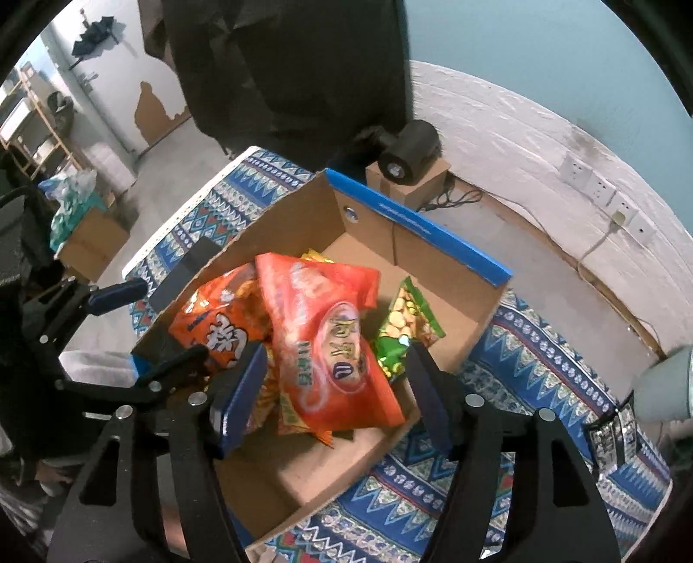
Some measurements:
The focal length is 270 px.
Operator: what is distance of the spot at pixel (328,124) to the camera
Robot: Depth: 59.1 cm.
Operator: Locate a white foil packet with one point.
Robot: I can't find the white foil packet in this picture.
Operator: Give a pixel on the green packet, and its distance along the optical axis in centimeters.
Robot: (407,325), 23.4 cm
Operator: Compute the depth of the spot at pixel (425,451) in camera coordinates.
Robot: 21.1 cm.
